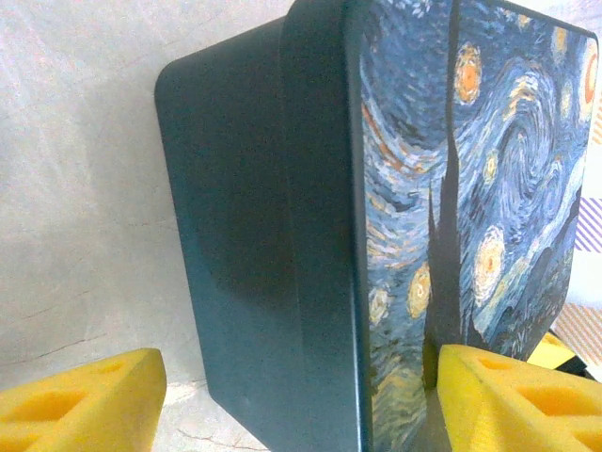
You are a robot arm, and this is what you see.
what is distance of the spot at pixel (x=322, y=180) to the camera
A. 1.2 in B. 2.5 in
B
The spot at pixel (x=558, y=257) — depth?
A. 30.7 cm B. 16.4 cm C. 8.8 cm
B
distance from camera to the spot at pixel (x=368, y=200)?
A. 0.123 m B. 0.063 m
B
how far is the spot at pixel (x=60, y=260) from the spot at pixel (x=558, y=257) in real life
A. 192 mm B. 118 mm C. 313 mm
A
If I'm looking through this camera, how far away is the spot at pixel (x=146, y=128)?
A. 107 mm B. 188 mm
A
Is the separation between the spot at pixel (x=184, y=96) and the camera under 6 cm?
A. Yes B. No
B
